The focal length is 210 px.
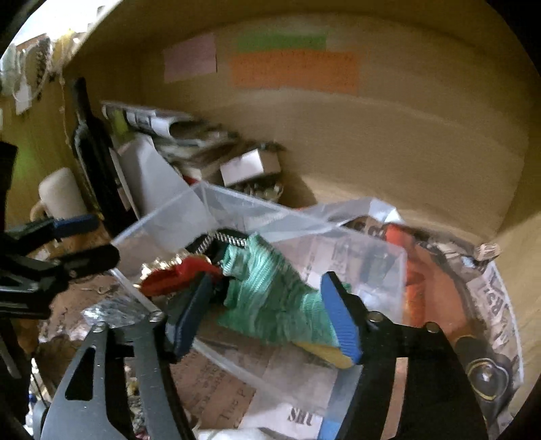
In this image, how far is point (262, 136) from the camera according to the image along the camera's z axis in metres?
0.331

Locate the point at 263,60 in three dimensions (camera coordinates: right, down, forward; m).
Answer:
(-0.004, -0.251, 0.249)

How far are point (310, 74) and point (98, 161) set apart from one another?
1.101 feet

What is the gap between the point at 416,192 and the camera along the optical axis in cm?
25.8

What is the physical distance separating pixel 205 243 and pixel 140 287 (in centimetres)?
10.2

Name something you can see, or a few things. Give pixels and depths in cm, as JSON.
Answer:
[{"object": "small yellow sponge", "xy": [325, 352], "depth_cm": 13.9}, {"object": "soft green knitted cloth", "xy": [271, 298], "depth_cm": 13.8}]

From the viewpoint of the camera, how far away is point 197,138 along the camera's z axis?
29.2 centimetres

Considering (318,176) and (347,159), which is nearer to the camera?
(347,159)

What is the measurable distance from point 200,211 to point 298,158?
0.176 metres

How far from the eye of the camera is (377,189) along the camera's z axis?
0.947 ft

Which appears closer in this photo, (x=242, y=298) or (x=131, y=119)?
(x=242, y=298)

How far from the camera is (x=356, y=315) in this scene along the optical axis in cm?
7.6

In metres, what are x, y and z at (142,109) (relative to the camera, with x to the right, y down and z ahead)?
(-0.189, -0.177, 0.246)

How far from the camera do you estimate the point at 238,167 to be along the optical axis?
29.7 cm

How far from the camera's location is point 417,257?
0.845 feet

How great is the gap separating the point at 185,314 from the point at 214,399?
0.404 ft

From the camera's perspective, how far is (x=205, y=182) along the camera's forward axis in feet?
0.844

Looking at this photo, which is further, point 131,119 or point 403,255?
point 131,119
